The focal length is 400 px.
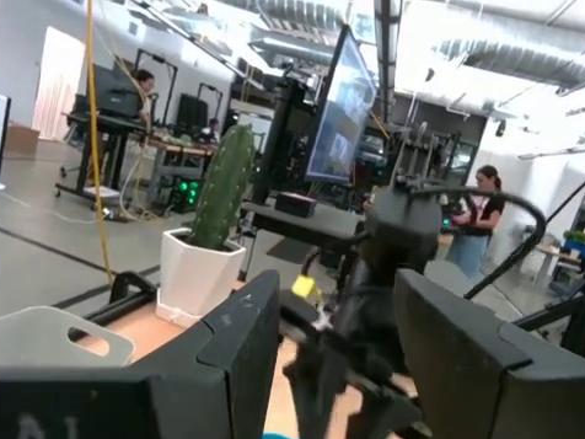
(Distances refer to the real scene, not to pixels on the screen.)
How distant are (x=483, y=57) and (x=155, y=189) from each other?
3672 millimetres

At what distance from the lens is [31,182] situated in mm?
4469

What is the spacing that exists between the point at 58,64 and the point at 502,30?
17.507 ft

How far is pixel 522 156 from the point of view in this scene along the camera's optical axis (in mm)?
4815

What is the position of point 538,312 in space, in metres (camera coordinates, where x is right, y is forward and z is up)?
(0.415, 0.657, -0.157)

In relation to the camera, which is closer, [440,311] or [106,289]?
[440,311]

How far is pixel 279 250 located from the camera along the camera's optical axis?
3897 millimetres

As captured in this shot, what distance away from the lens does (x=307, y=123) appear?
126.1 cm

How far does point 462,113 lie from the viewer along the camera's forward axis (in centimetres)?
492.5

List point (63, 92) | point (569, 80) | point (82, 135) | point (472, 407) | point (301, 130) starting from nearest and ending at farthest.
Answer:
point (472, 407) < point (301, 130) < point (569, 80) < point (82, 135) < point (63, 92)

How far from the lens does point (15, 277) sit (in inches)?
93.60

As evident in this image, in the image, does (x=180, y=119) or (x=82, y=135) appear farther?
(x=180, y=119)

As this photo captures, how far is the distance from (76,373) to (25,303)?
8.458ft

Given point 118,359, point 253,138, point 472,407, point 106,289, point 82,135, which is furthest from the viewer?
point 82,135

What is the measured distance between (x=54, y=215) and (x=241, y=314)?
4117 millimetres

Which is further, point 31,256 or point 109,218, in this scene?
point 109,218

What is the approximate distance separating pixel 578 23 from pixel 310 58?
281.4 cm

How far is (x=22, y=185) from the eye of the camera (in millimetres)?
4265

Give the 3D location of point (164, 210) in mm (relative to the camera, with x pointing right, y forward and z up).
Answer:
(-1559, 4868, 103)

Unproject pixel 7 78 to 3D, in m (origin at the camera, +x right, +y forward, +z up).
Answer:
(-3.683, 5.190, 1.830)

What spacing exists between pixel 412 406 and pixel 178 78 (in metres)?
5.60

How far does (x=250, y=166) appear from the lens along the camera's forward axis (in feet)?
2.26

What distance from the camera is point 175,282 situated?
2.148 ft
